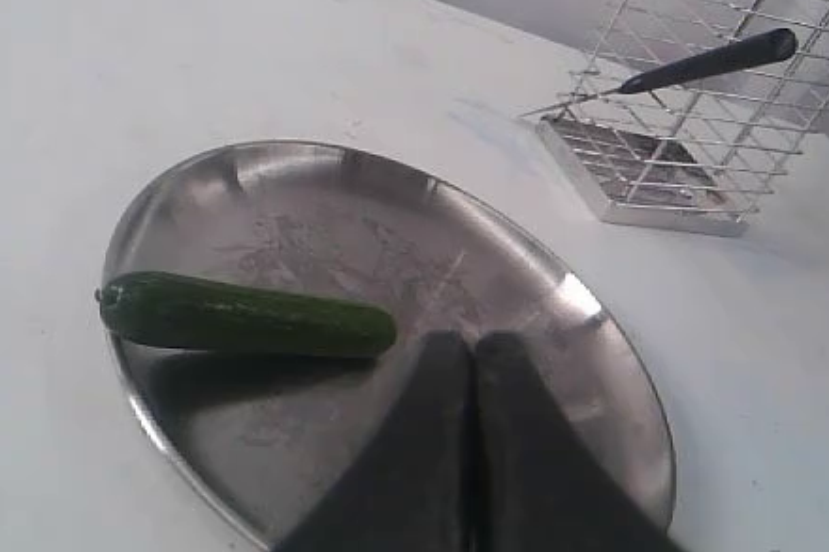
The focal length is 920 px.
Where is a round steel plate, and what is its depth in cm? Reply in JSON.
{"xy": [605, 366], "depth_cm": 44.2}
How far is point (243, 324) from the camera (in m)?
0.340
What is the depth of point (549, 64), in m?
0.829
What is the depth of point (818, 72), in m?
1.046
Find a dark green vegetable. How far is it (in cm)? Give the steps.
Position in the image: (247, 317)
Opposite edges: (240, 355), (250, 286)
Span in the image = √((250 - 240)² + (355 - 286)²) = 70 px
Physical span ≈ 2.5 cm
Depth = focal length × physical span / span in the image = 920 × 2.5 / 70 = 32.9 cm
